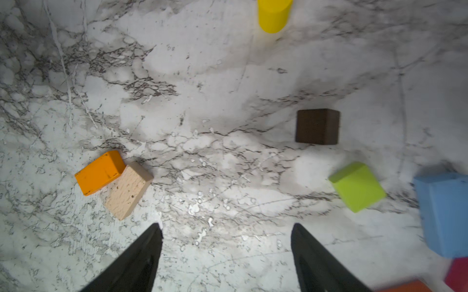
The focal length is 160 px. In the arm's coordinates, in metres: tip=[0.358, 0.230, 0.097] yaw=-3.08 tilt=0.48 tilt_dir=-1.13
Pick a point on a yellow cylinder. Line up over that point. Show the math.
Yellow cylinder: pixel (273, 9)
Where the gripper would land: (240, 188)
Gap right in the picture: about 0.031 m
Gap up in the picture: about 0.149 m
Picture right, in the arm's axes = (cos(yaw), sin(yaw)) = (cos(-3.08), sin(-3.08)) = (-0.998, -0.062)
Picture up, in the arm's axes = (-sin(yaw), cos(yaw)) = (0.062, -0.998)
Move = gap right * picture right + gap up * picture up = 0.031 * (-0.998, -0.062) + 0.149 * (0.062, -0.998) = (-0.022, -0.151) m
New position = tip + move = (0.358, 0.230) + (-0.022, -0.151) = (0.336, 0.079) m
Distance to move = sqrt((-0.022)^2 + (-0.151)^2) = 0.153 m
Lined up before the move (within 0.02 m)? 0.153 >= 0.02, so no
